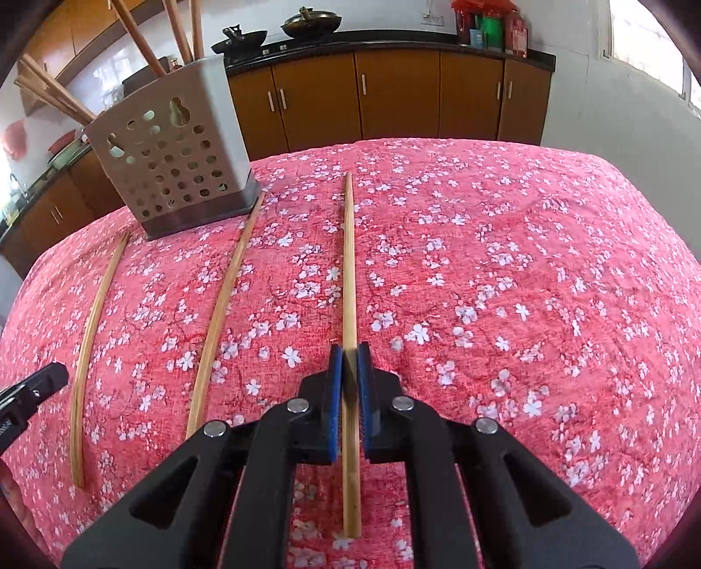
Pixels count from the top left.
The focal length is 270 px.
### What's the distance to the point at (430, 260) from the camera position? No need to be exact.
Roughly 7 in

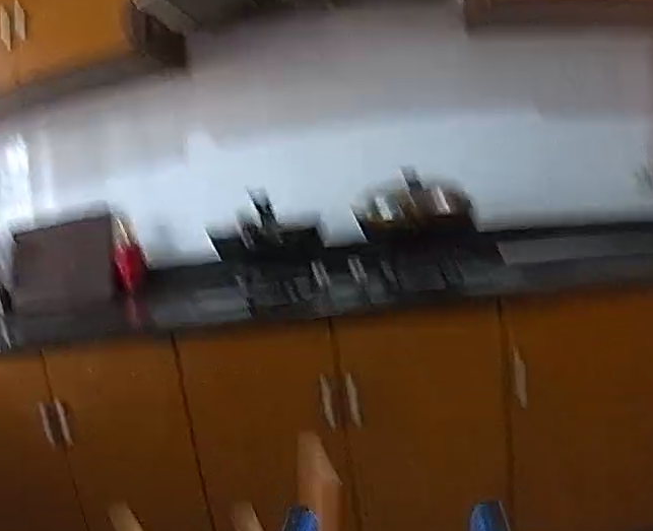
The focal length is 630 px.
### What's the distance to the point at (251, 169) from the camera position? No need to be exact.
Roughly 77 in

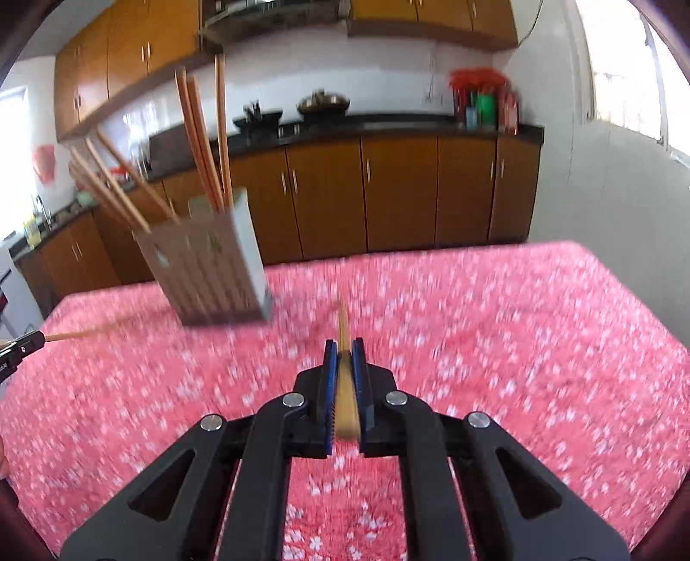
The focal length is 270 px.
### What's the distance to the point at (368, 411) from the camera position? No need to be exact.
Roughly 3 in

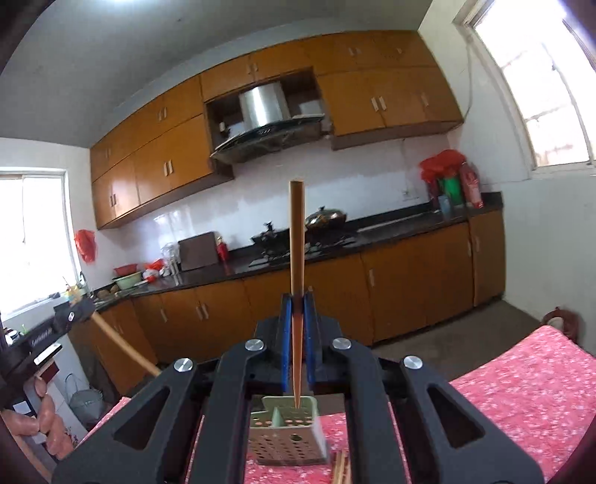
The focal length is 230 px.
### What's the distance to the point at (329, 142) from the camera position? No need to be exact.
Roughly 72 in

